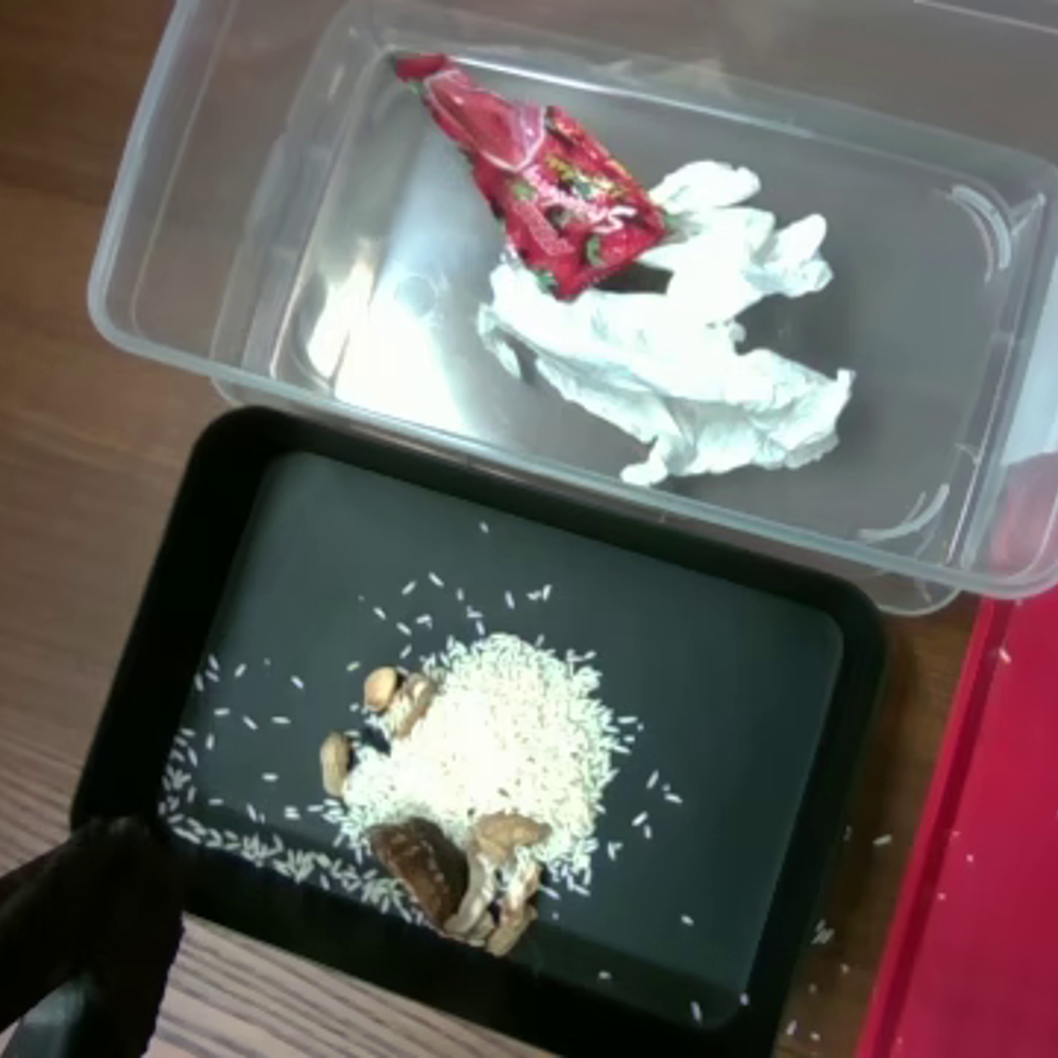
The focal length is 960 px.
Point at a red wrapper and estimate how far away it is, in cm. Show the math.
Location: (583, 221)
Edge pixels: (479, 187), (570, 119)
Size in the image = sqrt((570 - 479)^2 + (187 - 119)^2) = 114 px
Actual size ≈ 4.6 cm
Depth = focal length * actual size / size in the image = 960 * 4.6 / 114 = 38.7 cm
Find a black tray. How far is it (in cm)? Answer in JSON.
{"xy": [321, 515], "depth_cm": 39.3}
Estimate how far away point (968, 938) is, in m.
0.35
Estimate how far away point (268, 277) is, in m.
0.40
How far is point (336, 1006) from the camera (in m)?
0.38
